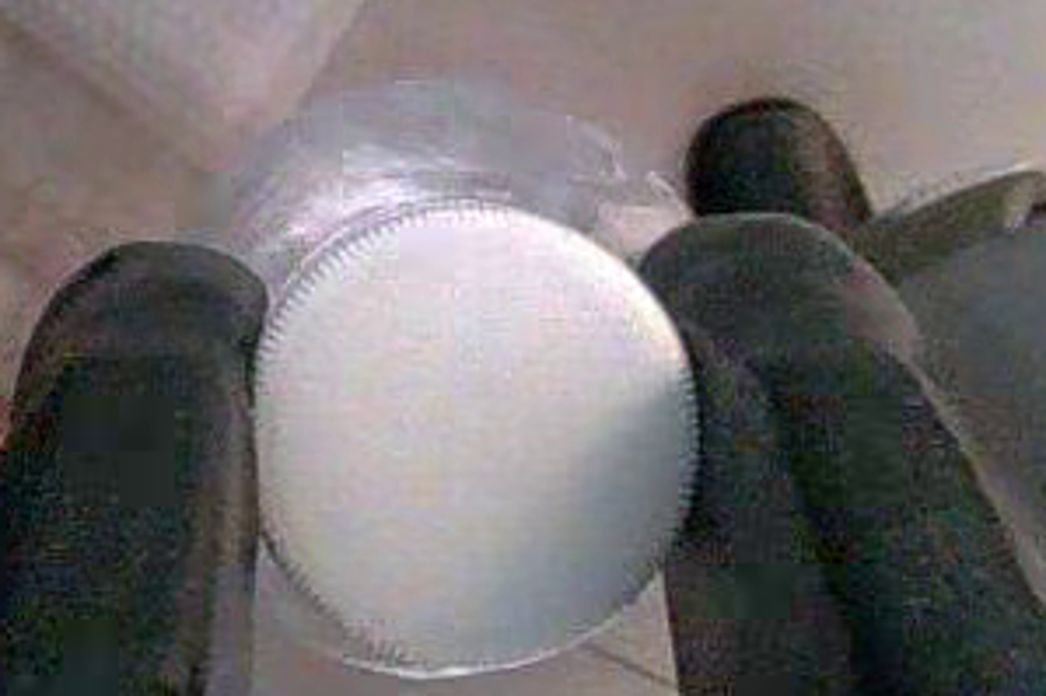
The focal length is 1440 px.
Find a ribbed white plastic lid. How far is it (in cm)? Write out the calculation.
Position in the image: (477, 421)
Opposite edges: (475, 204), (475, 666)
Size in the image = 666 - 204 = 462 px
Real size ≈ 3.0 cm
Distance from the camera = focal length × real size / size in the image = 1440 × 3.0 / 462 = 9.4 cm
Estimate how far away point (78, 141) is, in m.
0.671
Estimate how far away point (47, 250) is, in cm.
68.9
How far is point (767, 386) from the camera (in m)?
0.083
